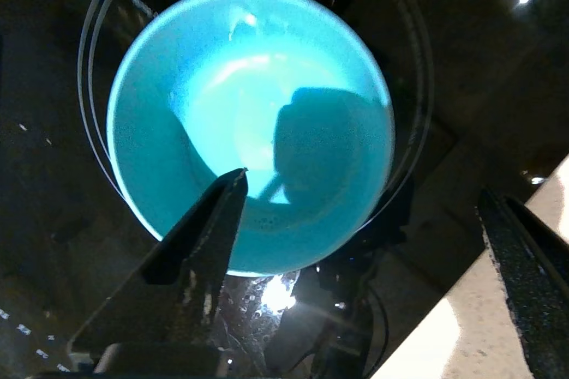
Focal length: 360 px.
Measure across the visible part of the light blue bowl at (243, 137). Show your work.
True size ≈ 11.1 cm
Opposite edges: (107, 137), (393, 137)
Apparent size = 393 - 107 = 286 px
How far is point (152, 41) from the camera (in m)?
0.138
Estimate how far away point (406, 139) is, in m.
0.195
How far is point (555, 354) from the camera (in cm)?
7.6
